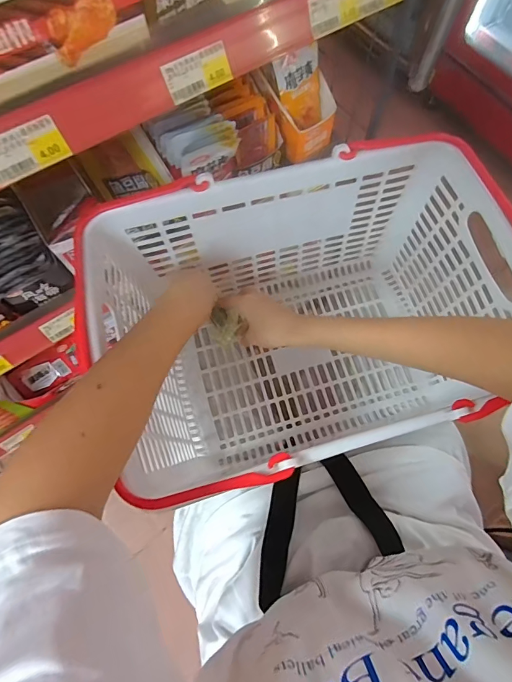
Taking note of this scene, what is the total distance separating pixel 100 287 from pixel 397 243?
410 millimetres

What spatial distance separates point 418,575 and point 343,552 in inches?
5.78

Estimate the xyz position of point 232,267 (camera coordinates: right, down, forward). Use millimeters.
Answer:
(-32, -101, 555)

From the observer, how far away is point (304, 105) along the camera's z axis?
54.2 cm

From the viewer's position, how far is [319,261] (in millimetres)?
596

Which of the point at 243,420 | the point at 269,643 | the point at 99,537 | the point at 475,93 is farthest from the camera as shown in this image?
the point at 475,93

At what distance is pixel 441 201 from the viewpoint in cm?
46.9

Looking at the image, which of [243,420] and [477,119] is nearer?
[243,420]

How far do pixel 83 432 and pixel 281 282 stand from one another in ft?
1.323

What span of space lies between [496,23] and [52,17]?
4.876ft

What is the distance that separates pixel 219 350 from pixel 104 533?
0.352 meters

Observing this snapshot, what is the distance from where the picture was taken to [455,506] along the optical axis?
490 millimetres

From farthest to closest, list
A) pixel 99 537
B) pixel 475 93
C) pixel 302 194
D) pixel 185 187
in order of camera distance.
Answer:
pixel 475 93, pixel 302 194, pixel 185 187, pixel 99 537

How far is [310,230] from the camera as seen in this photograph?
21.00 inches

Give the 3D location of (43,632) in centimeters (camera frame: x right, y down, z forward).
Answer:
(-9.9, 13.6, 19.7)

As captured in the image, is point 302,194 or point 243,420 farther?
point 243,420

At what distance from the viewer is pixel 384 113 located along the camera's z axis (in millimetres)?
1554

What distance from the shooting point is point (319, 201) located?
1.586ft

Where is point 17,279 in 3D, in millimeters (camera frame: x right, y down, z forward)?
(-248, -65, 435)

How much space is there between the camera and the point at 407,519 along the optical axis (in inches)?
17.68

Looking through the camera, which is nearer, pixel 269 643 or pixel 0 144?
pixel 269 643

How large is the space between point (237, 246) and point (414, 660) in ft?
1.457

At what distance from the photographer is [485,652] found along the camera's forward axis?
0.705 ft
